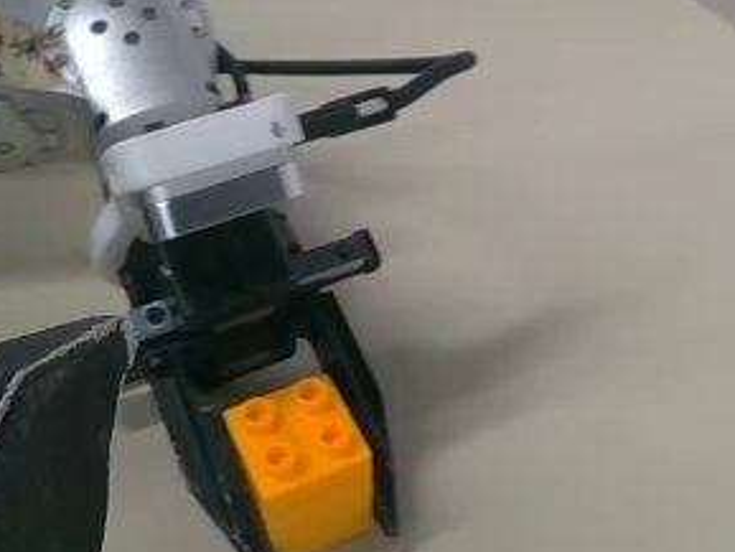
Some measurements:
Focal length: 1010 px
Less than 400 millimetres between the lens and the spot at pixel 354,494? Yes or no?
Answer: yes
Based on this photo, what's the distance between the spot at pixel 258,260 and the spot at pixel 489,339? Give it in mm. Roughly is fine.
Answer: about 94 millimetres
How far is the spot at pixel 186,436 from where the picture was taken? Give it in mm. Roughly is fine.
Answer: about 279 millimetres
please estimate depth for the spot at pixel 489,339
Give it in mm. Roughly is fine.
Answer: about 339 millimetres
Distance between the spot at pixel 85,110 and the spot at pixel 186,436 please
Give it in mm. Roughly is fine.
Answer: about 105 millimetres
